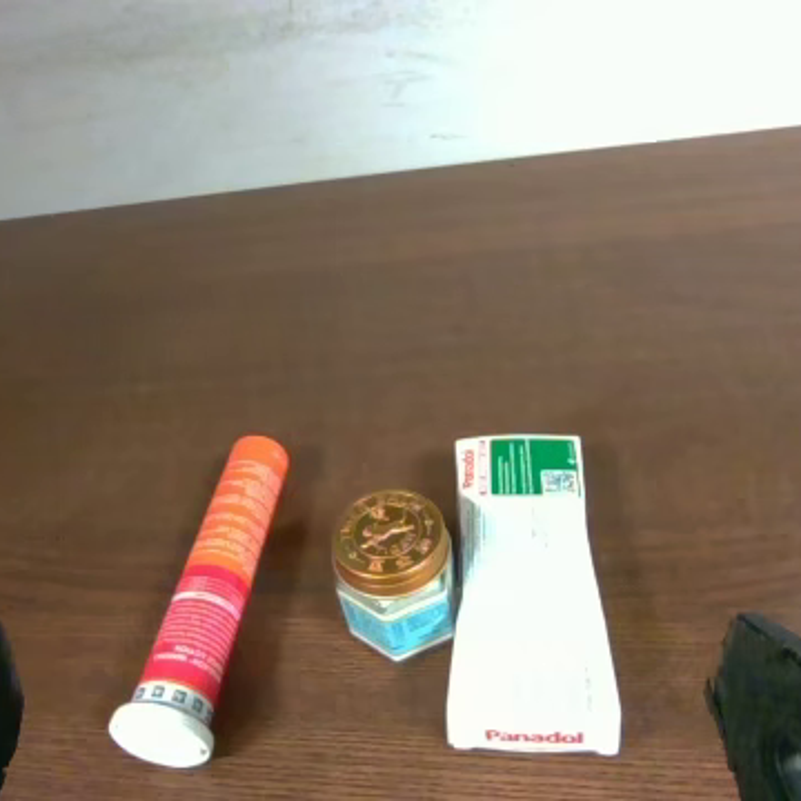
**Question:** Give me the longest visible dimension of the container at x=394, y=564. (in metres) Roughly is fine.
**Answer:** 0.06

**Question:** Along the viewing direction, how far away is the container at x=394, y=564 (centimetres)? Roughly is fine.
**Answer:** 24

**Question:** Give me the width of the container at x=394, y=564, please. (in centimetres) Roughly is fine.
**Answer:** 4

